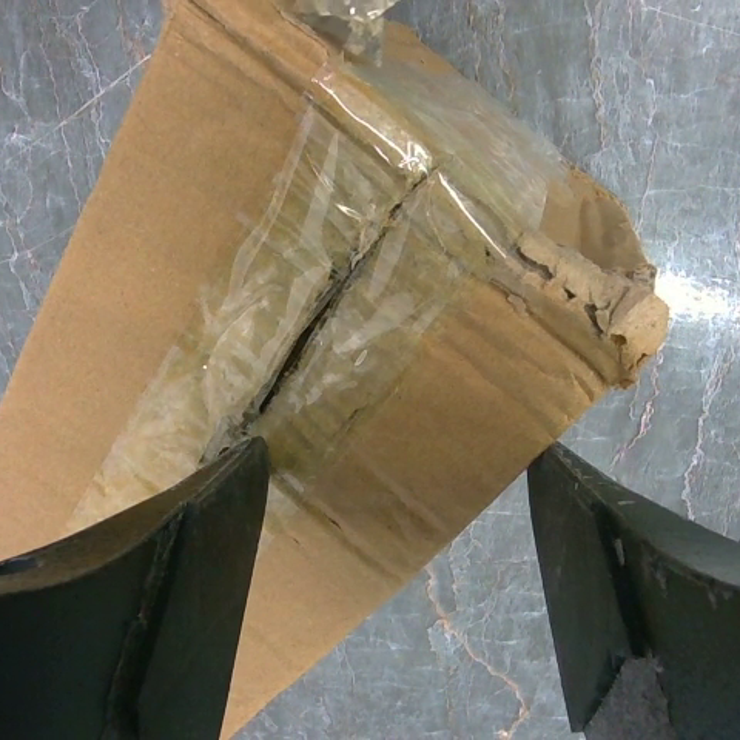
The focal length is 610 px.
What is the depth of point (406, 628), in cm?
35.2
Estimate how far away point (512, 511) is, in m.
0.305
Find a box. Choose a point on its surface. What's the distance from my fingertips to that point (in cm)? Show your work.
Where the fingertips would meet: pixel (397, 448), depth ≈ 14.9 cm
Box: pixel (327, 258), depth ≈ 12.3 cm
Forward = object depth - fingertip depth = 12.3 - 14.9 = -2.6 cm
Right of the fingertips ≈ -1.4 cm
Down from the fingertips ≈ -4.2 cm
Distance = √(forward² + right² + down²) = √((-2.6)² + (-1.4)² + (-4.2)²) = 5.1 cm
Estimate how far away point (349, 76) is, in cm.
11.3
